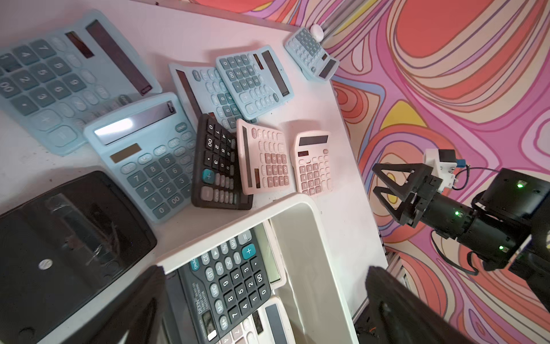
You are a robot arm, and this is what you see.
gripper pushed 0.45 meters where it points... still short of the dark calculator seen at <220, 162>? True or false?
False.

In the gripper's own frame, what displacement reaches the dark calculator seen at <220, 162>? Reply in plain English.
In the end effector's own frame, reaching the dark calculator seen at <220, 162> takes a move of 0.081 meters left, 0.030 meters down and 0.192 meters forward.

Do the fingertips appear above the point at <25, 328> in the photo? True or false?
True.

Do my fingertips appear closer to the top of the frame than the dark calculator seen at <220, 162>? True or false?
False.

